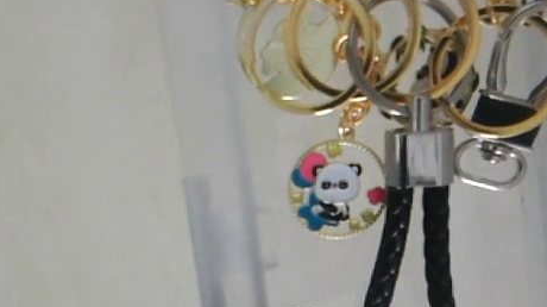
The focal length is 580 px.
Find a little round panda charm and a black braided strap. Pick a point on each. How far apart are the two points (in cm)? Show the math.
Little round panda charm: at (339, 190), depth ≈ 14.4 cm
Black braided strap: at (409, 294), depth ≈ 24.1 cm
Gap in the image plane ≈ 5.9 cm
Depth gap = 24.1 - 14.4 = 9.7 cm
Straight-line distance = sqrt(gap in the image plane^2 + depth gap^2) = sqrt(5.9^2 + 9.7^2) = 11.4 cm
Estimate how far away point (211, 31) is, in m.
0.220
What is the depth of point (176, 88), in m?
0.223
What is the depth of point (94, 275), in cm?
23.5
